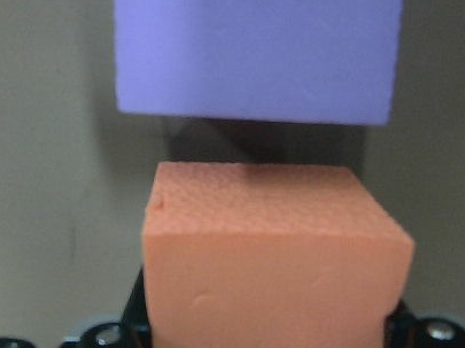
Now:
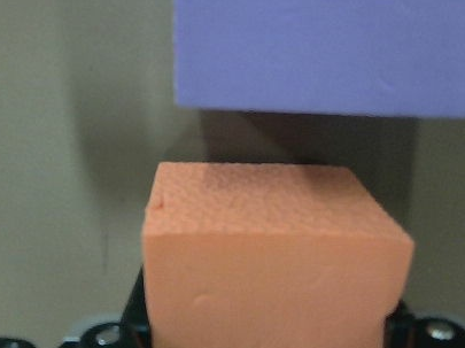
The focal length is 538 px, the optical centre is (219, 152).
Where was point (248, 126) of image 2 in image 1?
[206, 127]
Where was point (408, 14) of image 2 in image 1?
[328, 30]
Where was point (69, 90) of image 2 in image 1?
[37, 90]
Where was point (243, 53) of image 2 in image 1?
[179, 64]
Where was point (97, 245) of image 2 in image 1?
[64, 237]
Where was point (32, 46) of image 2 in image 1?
[3, 49]
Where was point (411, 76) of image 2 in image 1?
[332, 87]
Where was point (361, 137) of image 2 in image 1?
[312, 138]
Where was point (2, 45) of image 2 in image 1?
out of view
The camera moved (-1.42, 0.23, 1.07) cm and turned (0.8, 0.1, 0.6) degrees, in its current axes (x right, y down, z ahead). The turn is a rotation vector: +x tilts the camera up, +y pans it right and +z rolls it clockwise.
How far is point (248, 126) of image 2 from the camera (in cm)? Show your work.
In image 1: (206, 127)
Lens distortion: small
Corrected for the turn = (206, 127) rotated by (-0.8, -0.1, -0.6) degrees = (205, 135)
Parallax in x = 205 - 248 = -43 px
Pixels from centre = 205 - 219 = -14 px
Depth = (focal length × move right - pixels from centre × move ahead) / parallax = (538 × (-1.42) - (-14) × 1.07) / (-43) = (-763.96 - (-14.98)) / (-43) = -748.98 / (-43) = 17.4 cm
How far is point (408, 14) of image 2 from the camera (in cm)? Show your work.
In image 1: (328, 30)
Lens distortion: small
Corrected for the turn = (328, 30) rotated by (-0.8, -0.1, -0.6) degrees = (325, 37)
Parallax in x = 325 - 408 = -83 px
Pixels from centre = 325 - 219 = 106 px
Depth = (focal length × move right - pixels from centre × move ahead) / parallax = (538 × (-1.42) - 106 × 1.07) / (-83) = (-763.96 - 113.42) / (-83) = -877.38 / (-83) = 10.6 cm
